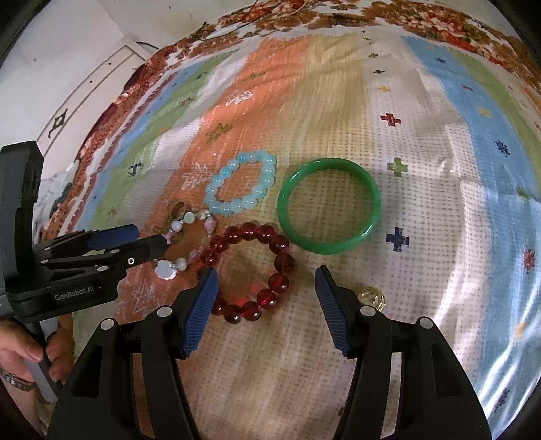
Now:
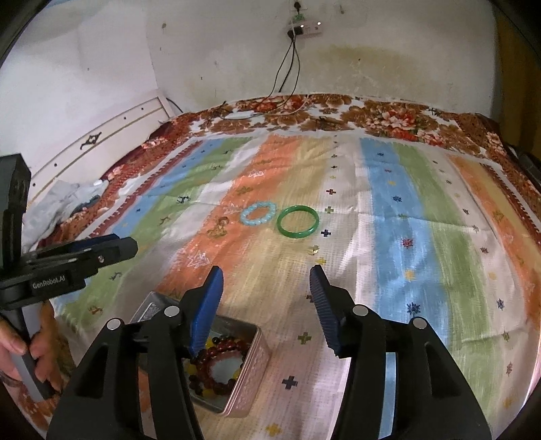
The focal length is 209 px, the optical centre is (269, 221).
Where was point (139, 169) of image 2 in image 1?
[106, 132]
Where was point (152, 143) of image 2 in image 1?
[125, 95]
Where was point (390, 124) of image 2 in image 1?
[433, 26]
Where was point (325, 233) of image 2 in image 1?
[397, 238]
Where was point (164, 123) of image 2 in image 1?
[138, 68]
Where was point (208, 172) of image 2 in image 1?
[173, 112]
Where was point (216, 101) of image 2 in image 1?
[195, 25]
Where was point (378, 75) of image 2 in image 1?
out of view
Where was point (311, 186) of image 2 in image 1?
[347, 108]
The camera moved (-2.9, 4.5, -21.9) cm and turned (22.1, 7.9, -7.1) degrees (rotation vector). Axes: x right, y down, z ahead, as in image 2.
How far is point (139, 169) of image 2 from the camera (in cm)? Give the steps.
Same point in image 1: (106, 132)
Lens distortion: too large to triangulate
Depth ≈ 69.4 cm
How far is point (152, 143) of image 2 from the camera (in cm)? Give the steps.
Same point in image 1: (125, 95)
Lens distortion: too large to triangulate
Depth ≈ 88.2 cm
